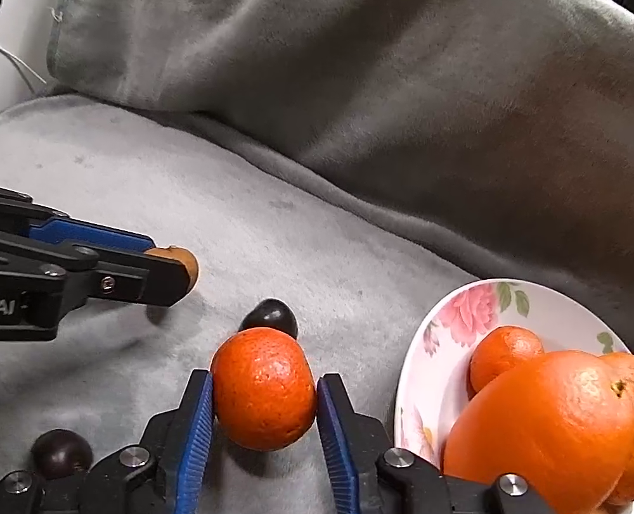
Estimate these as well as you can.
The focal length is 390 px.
[INFO] farther from lens, point (451,328) or point (198,207): point (198,207)
[INFO] depth to point (189,168): 26.2 centimetres
[INFO] point (443,176)/point (71,75) farther from lens: point (71,75)
[INFO] point (529,159) camera depth: 18.9 centimetres
[INFO] distance from camera to point (520,162): 19.2 centimetres
[INFO] Euclidean point (443,176)–point (71,75): 35.0 centimetres
[INFO] distance point (189,168) to point (198,207): 4.7 centimetres
[INFO] spatial distance point (529,159) to point (451,328): 10.6 centimetres
